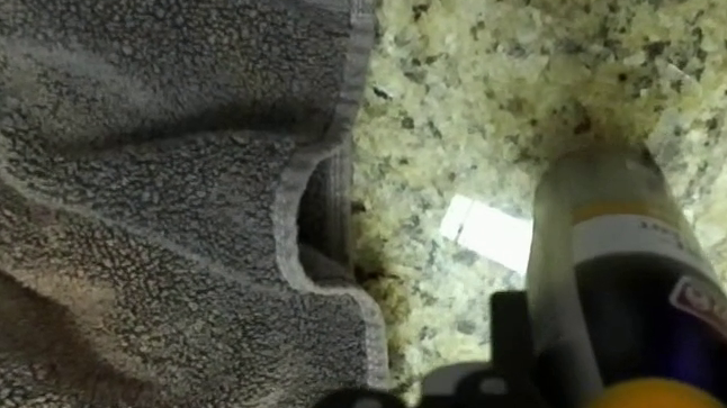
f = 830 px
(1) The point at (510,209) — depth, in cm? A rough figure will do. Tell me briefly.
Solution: The camera sees the point at (510,209) at a depth of 31 cm.
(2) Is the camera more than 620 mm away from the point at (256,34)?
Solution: no
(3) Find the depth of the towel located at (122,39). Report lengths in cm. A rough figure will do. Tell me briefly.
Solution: The towel located at (122,39) appears at a camera distance of 29 cm.
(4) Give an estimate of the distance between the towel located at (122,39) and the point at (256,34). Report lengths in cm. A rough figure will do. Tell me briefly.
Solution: The distance separating the towel located at (122,39) and the point at (256,34) is roughly 4 cm.
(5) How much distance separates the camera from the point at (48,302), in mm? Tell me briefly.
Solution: Seen from the camera, the point at (48,302) lies at a depth of 334 mm.
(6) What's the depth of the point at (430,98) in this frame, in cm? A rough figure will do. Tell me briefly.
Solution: The distance between the lens and the point at (430,98) is 31 cm.
